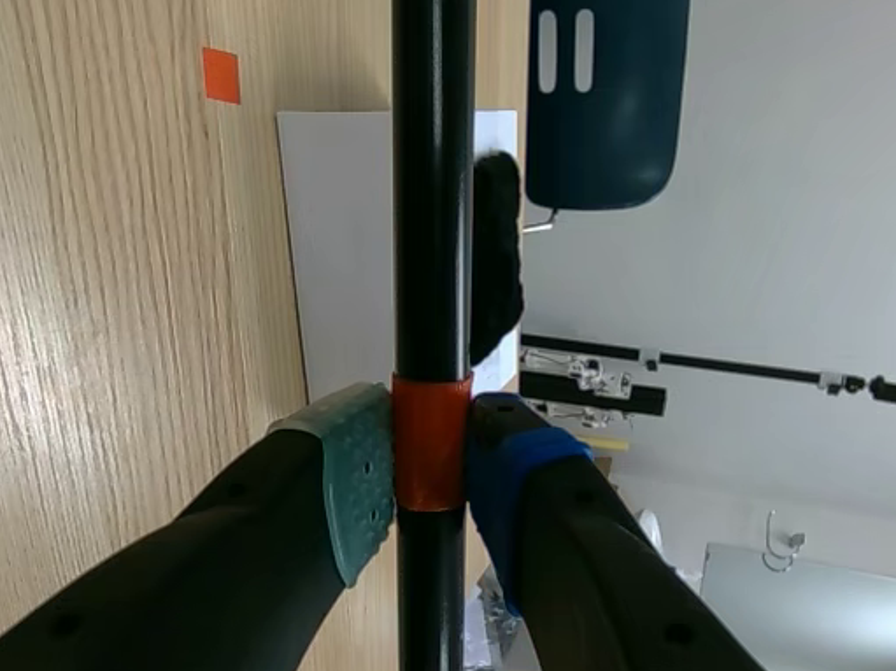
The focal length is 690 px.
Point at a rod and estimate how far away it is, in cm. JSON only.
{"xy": [430, 191], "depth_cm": 10.5}
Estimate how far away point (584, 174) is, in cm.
104.6
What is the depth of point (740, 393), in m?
1.997
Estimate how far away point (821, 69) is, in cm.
112.1
